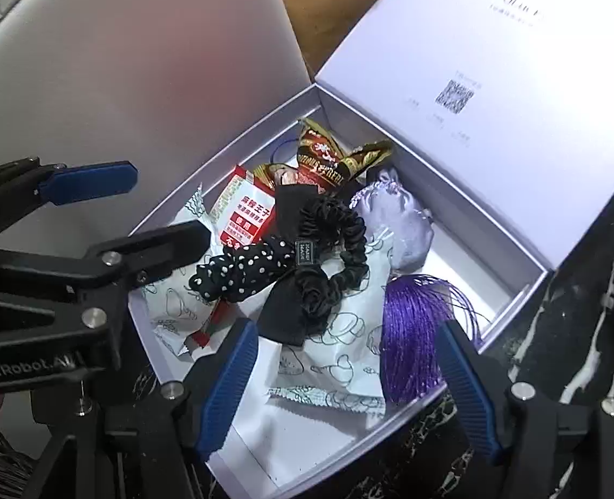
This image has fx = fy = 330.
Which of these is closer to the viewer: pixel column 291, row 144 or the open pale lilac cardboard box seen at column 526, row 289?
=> The open pale lilac cardboard box seen at column 526, row 289
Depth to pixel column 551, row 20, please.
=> 12.3 cm
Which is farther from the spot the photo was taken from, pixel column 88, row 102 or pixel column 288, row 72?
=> Pixel column 288, row 72
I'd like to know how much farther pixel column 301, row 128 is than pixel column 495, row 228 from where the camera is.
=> 9.9 cm
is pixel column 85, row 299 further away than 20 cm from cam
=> No
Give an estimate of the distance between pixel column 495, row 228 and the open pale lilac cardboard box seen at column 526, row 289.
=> 3.8 cm
